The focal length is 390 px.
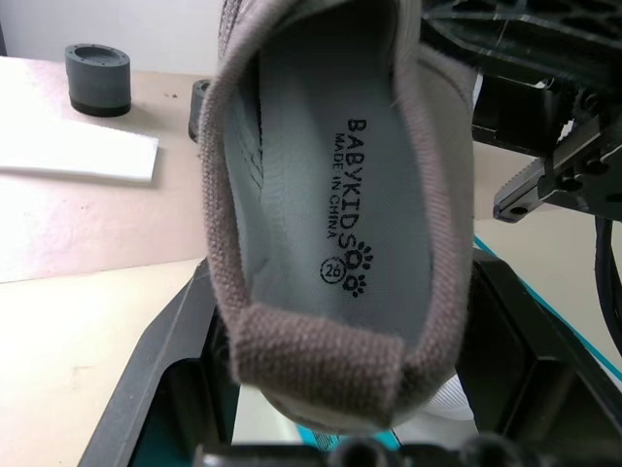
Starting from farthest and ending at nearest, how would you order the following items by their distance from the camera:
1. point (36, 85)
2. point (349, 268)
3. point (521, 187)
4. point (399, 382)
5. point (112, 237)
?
point (36, 85), point (112, 237), point (521, 187), point (349, 268), point (399, 382)

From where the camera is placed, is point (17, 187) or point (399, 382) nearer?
point (399, 382)

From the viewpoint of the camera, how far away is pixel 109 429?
0.181ft

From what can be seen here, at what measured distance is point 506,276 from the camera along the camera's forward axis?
0.07 m

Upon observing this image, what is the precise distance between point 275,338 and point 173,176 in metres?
0.28

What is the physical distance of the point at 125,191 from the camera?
274 mm

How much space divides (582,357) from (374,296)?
39 millimetres

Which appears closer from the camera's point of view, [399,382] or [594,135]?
[399,382]

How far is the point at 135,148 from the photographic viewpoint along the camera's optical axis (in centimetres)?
30.4

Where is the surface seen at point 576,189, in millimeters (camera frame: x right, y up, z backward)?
(76, 13, -108)

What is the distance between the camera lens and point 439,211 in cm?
6.6

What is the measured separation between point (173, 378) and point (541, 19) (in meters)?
0.09

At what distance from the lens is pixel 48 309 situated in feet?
0.68

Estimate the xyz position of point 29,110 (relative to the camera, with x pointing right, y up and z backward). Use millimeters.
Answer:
(-235, 104, -314)

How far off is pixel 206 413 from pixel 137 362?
0.60 inches

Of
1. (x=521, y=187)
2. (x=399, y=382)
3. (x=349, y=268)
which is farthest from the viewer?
(x=521, y=187)

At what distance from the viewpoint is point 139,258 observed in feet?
0.77

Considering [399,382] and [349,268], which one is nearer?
[399,382]

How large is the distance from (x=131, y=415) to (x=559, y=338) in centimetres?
6.8

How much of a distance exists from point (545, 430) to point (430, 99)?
0.06 meters

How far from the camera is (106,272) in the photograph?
0.24 meters

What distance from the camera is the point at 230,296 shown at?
5.8cm

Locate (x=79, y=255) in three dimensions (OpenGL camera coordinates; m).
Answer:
(-0.138, -0.012, -0.224)
